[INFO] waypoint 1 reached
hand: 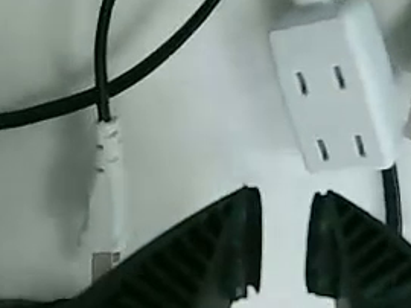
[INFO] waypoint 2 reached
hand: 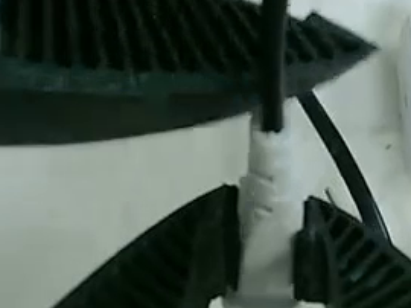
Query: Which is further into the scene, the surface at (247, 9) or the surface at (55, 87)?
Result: surface at (247, 9)
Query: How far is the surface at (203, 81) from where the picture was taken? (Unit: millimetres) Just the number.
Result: 108
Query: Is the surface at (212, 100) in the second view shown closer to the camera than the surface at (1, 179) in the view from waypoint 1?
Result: yes
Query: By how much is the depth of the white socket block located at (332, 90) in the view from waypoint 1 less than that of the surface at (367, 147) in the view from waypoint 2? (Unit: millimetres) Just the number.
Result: 39
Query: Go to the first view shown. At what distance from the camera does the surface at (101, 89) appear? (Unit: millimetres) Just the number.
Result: 212
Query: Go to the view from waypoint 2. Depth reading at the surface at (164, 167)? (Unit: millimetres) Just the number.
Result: 232
